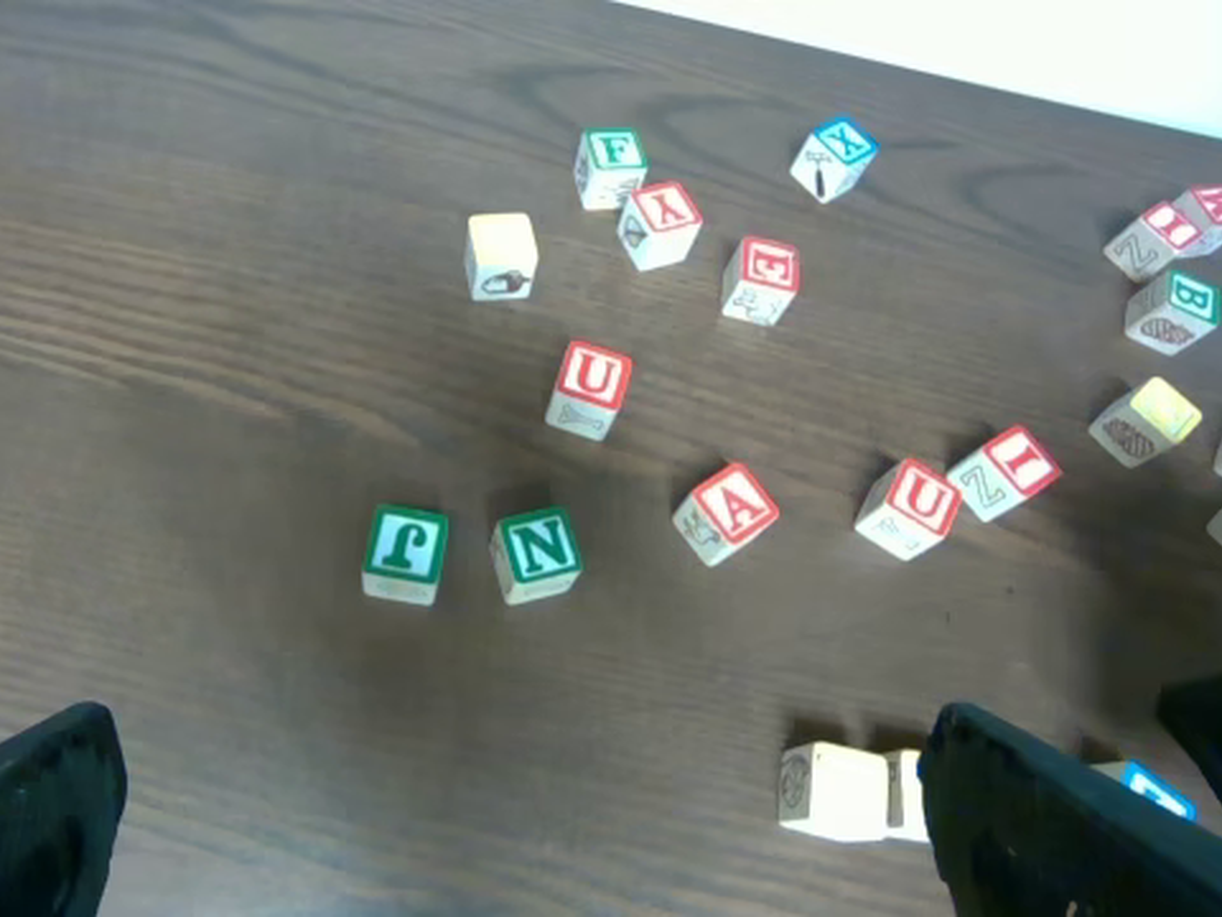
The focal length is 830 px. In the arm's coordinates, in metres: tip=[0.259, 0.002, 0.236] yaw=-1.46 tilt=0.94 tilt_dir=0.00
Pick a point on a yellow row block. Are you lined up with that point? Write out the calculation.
Yellow row block: at (833, 790)
Spot straight below the gripper: (413, 843)
Gap right in the picture ≈ 0.155 m
Gap up in the picture ≈ 0.019 m
Picture right, in the arm's axes = (cos(yaw), sin(yaw)) = (cos(-1.46), sin(-1.46)) = (0.111, -0.994)
Picture up, in the arm's axes = (-sin(yaw), cos(yaw)) = (0.994, 0.111)
Move = gap right × picture right + gap up × picture up = 0.155 × (0.111, -0.994) + 0.019 × (0.994, 0.111) = (0.036, -0.152) m
Target = tip + move = (0.259, 0.002) + (0.036, -0.152) = (0.295, -0.150) m
Length of the move = √(0.036² + (-0.152)²) = 0.156 m
Lined up (within 0.02 m)? 0.156 ≥ 0.02, so no
